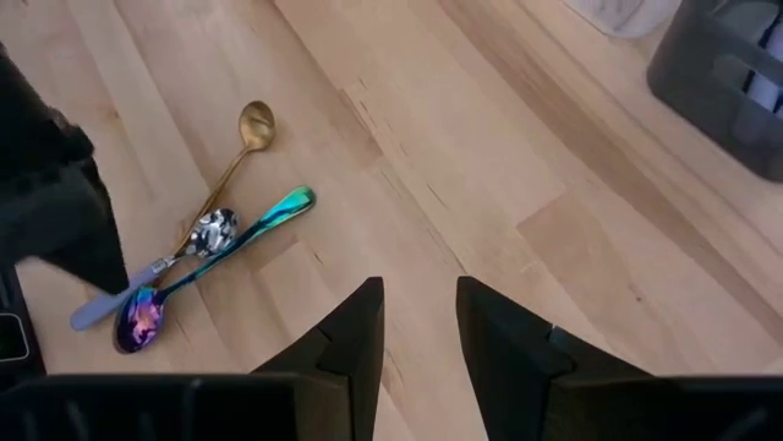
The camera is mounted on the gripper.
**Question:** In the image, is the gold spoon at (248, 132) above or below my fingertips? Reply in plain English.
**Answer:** In the image, the gold spoon at (248, 132) is above the fingertips.

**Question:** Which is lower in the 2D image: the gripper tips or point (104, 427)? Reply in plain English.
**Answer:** Point (104, 427) is lower in the 2D image.

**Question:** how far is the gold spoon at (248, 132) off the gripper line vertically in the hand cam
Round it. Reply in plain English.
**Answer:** In the gripper's frame, the gold spoon at (248, 132) sits relative to its pointing line, up or down, at 1 centimeter up.

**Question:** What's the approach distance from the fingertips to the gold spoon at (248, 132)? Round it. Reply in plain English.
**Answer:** Along the tool axis, the gold spoon at (248, 132) sits beyond the tool tip by 24 centimeters.

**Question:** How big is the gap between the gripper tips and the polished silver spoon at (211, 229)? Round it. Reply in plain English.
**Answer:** Distance from the claw tips to the polished silver spoon at (211, 229) is estimated at 25 centimeters.

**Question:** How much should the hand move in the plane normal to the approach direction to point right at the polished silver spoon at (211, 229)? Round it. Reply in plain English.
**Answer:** The alignment correction needed for the polished silver spoon at (211, 229) in the gripper frame is 15 centimeters to the left and 6 centimeters down.

